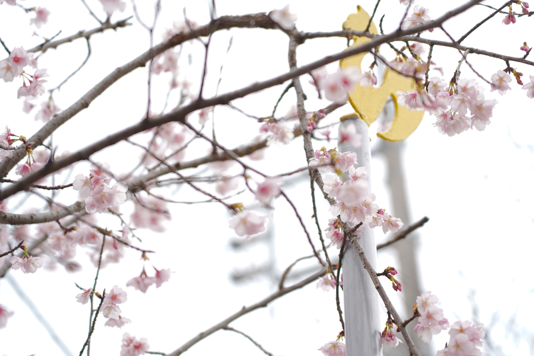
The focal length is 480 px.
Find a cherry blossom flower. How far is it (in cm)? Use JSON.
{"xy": [248, 223], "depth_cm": 42.1}
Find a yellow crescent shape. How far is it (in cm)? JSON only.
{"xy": [382, 93], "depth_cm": 54.4}
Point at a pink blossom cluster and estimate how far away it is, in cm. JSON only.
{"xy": [454, 103], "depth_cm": 47.2}
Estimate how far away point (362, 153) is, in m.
0.48
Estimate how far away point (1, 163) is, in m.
0.48
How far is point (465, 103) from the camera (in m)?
0.48
